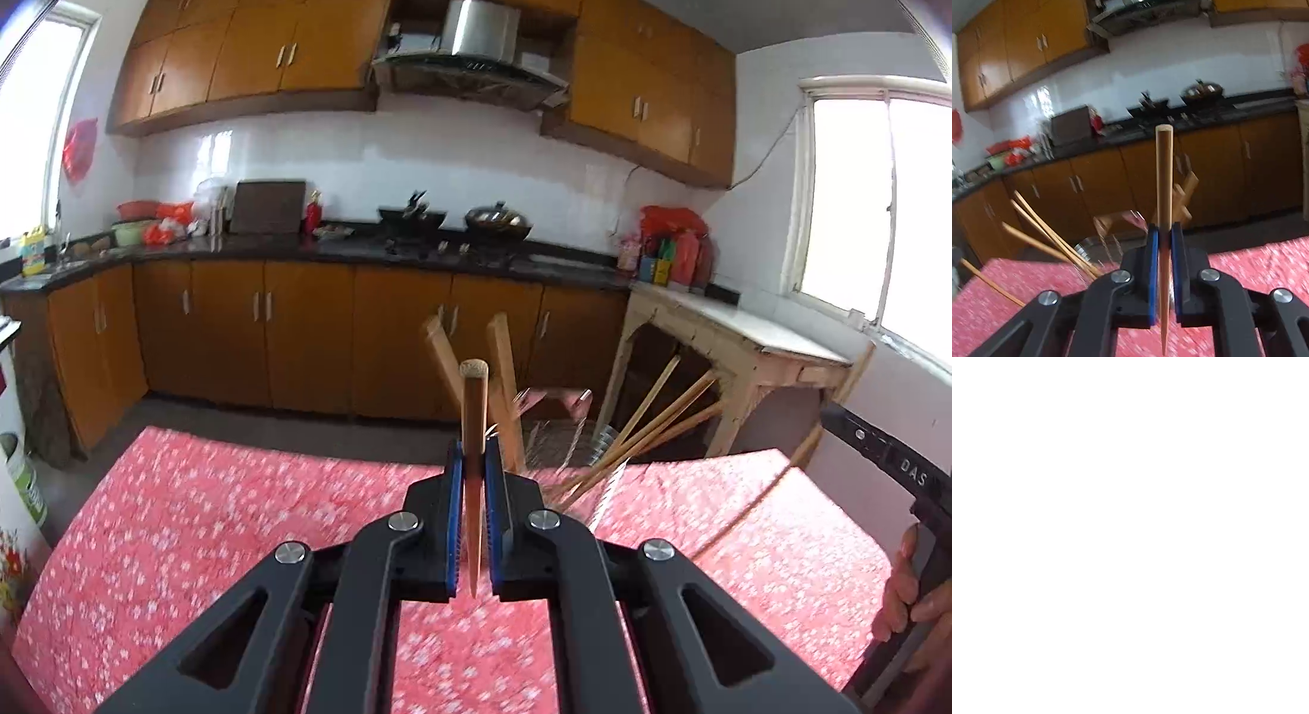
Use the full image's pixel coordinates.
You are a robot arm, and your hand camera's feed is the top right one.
In terms of depth, which comes first from the camera: the point at (1041,66) or the point at (1013,211)?
Answer: the point at (1041,66)
What's nearer the camera in this picture, the point at (1109,131) or the point at (1217,186)?
Answer: the point at (1217,186)
At what distance from the camera does the point at (1049,136) appear? Answer in m.
Answer: 2.17 meters
How much farther away does the point at (1067,145) sit than the point at (1066,170)? Answer in m.
Answer: 0.33 meters
How far apart are the point at (1067,145) and the point at (1013,211) in real space, point to point? Answer in m.
Answer: 0.77 meters
How far is the point at (1066,170) located from the point at (1217,186)? Answer in m.
Answer: 1.04 meters
